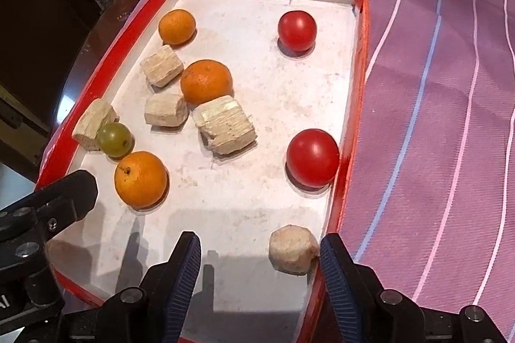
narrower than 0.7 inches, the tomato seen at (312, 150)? no
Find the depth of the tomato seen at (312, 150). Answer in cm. Depth: 15.6 centimetres.
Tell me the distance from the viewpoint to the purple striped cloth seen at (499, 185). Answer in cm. Estimated at 15.4 centimetres.
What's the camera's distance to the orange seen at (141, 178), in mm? Estimated at 165 millimetres.
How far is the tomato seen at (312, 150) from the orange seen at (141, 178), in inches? Around 3.9 inches, point to point.
